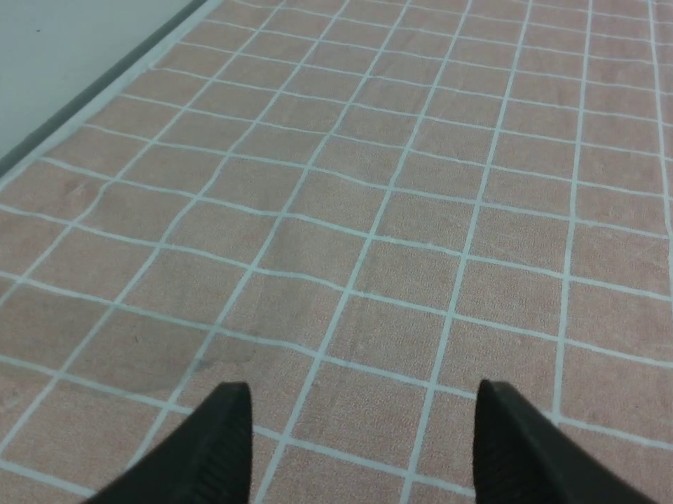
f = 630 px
Operator: distance camera the point at column 191, row 388
Spell it out.
Robot: twenty-five centimetres
Operator: How far off is the point at column 141, row 191 from whoever took this picture? Spell it out.
Robot: thirty-four centimetres
Operator: Depth to the point at column 512, row 439, please. Spell it out.
Robot: nine centimetres
